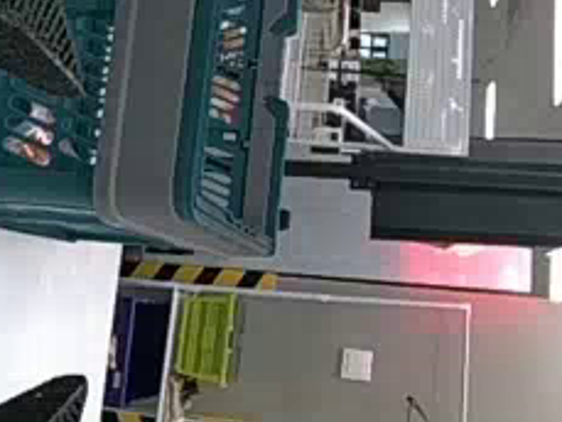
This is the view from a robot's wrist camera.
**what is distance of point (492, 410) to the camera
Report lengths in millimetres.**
Looks like 2094 millimetres.

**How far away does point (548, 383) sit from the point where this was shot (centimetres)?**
That's 207.7 centimetres.

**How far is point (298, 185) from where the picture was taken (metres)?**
Roughly 2.398 metres.

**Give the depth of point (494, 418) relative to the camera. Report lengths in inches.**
Approximately 82.1 inches.

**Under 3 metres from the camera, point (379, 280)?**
yes

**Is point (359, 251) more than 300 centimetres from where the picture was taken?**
no

